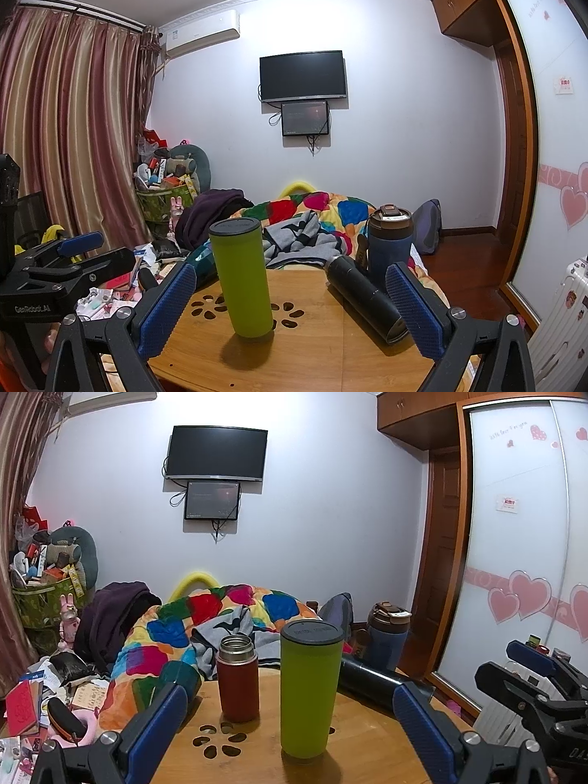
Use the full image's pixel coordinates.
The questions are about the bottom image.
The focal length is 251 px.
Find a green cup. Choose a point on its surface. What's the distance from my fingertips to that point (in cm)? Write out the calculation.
Where the fingertips would meet: pixel (290, 680), depth ≈ 13.1 cm
Green cup: pixel (310, 688), depth ≈ 24.4 cm
Forward = object depth - fingertip depth = 24.4 - 13.1 = 11.3 cm
Right of the fingertips ≈ 2.0 cm
Down from the fingertips ≈ 3.9 cm
Total distance = √(forward² + right² + down²) = √(11.3² + 2.0² + 3.9²) = 12.1 cm
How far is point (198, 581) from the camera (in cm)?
188.1
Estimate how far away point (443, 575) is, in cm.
216.3
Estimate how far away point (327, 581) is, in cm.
227.7
